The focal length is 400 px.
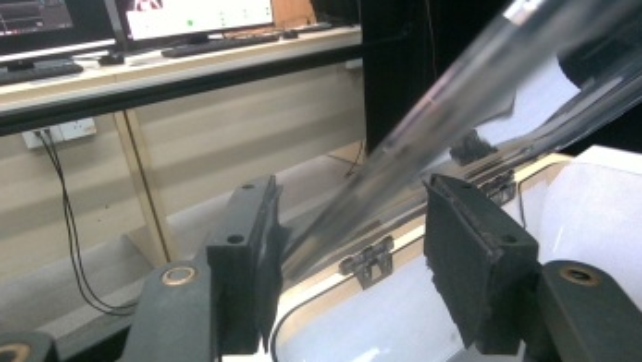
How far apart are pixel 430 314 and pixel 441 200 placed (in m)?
0.130

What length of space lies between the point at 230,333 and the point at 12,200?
49.53 inches

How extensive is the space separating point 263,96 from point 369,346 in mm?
1374

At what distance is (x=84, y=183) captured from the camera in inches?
45.46

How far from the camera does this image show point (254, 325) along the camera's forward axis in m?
0.083

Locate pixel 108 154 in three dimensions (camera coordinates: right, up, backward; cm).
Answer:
(-63.4, 8.0, -118.0)

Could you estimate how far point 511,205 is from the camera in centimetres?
23.4

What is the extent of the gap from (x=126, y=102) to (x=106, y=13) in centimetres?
73.8

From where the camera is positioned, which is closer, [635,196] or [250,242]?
[250,242]

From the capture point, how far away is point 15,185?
104.2cm

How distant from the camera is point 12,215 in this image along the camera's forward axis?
105.6cm

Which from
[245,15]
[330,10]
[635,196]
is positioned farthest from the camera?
[330,10]

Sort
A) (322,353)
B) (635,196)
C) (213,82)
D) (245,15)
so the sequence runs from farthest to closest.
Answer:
(245,15) → (213,82) → (635,196) → (322,353)

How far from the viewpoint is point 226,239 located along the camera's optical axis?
8.1cm

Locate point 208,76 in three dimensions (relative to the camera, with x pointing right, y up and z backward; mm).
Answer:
(-264, 244, -932)

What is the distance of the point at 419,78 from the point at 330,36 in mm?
472

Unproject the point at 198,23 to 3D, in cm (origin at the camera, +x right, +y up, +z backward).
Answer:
(-46.9, 60.7, -153.2)

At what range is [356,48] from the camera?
121.0 cm

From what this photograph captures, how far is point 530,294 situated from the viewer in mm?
75

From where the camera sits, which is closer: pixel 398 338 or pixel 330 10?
pixel 398 338

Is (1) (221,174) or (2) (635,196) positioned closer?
(2) (635,196)

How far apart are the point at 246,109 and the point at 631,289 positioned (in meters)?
1.335

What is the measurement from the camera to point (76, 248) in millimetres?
1185
